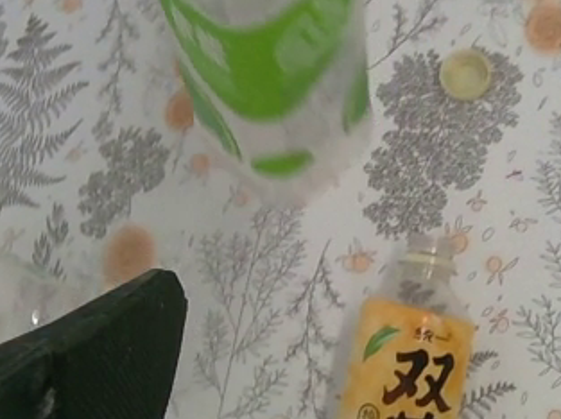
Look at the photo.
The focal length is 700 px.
Comparing how far the spot at pixel (400, 149) and the spot at pixel (147, 4) are from the camera, the nearer is the spot at pixel (400, 149).
The direct distance between the spot at pixel (400, 149) and the spot at pixel (520, 271) works out to 10.5 centimetres.
From the lens, the spot at pixel (520, 271) is about 38.0 centimetres away.
In this image, the spot at pixel (129, 36) is behind the spot at pixel (232, 393) by roughly 9.7 centimetres.
Measured point to point, the spot at pixel (129, 36) and the spot at pixel (425, 384) are 34.2 centimetres apart.
In camera coordinates, the spot at pixel (425, 384) has a depth of 33.5 centimetres.
The picture puts the spot at pixel (92, 348) at a depth of 11.1 centimetres.
